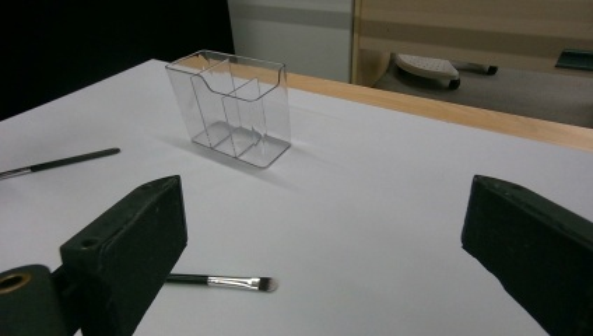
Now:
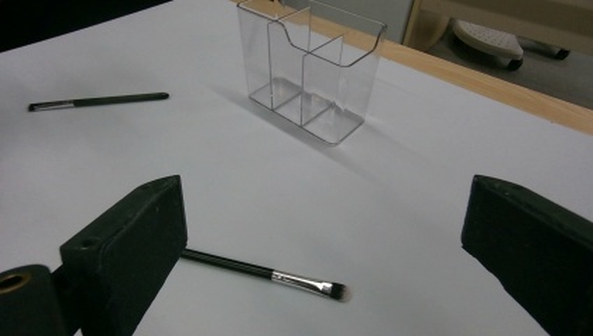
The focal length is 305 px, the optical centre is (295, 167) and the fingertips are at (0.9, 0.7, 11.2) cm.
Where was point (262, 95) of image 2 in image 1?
[203, 138]
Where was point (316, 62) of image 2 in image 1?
[232, 101]
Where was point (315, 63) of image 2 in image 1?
[232, 102]
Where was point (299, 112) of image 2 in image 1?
[232, 146]
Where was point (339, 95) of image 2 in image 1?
[259, 125]
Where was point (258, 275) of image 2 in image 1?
[195, 282]
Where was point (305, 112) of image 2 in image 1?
[237, 145]
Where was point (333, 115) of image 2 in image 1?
[262, 144]
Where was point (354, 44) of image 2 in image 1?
[267, 82]
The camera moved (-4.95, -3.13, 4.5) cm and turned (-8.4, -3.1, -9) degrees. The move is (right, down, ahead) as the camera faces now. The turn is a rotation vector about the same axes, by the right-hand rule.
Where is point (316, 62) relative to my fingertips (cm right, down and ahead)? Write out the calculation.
Same point in image 1: (232, 101)
Lens distortion: small
Without the rotation = (232, 101) rotated by (8.4, 3.1, 9) degrees = (262, 45)
Shift in x = 262 - 316 = -54 px
Pixels from centre = 262 - 295 = -33 px
Depth = (focal length * move right - pixels from centre * move ahead) / shift = (305 * (-4.95) - (-33) * 4.5) / (-54) = (-1509.75 - (-148.5)) / (-54) = -1361.25 / (-54) = 25.2 cm
Right of the camera = (x - centre x) * depth / focal length = (316 - 295) * 25.2 / 305 = 1.7 cm
Down from the camera = (y - centre y) * depth / focal length = (62 - 167) * 25.2 / 305 = -8.7 cm
From the fingertips = (right, down, depth) - fingertips = (1.7, -8.7, 25.2) - (0.9, 0.7, 11.2) = (0.8, -9.4, 14.0) cm
Between the fingers? no
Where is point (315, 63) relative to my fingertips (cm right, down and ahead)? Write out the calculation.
Same point in image 1: (232, 102)
Lens distortion: small
Without the rotation = (232, 102) rotated by (8.4, 3.1, 9) degrees = (261, 46)
Shift in x = 261 - 315 = -54 px
Pixels from centre = 261 - 295 = -34 px
Depth = (focal length * move right - pixels from centre * move ahead) / shift = (305 * (-4.95) - (-34) * 4.5) / (-54) = (-1509.75 - (-153)) / (-54) = -1356.75 / (-54) = 25.1 cm
Right of the camera = (x - centre x) * depth / focal length = (315 - 295) * 25.1 / 305 = 1.6 cm
Down from the camera = (y - centre y) * depth / focal length = (63 - 167) * 25.1 / 305 = -8.6 cm
From the fingertips = (right, down, depth) - fingertips = (1.6, -8.6, 25.1) - (0.9, 0.7, 11.2) = (0.7, -9.3, 13.9) cm
Between the fingers? no
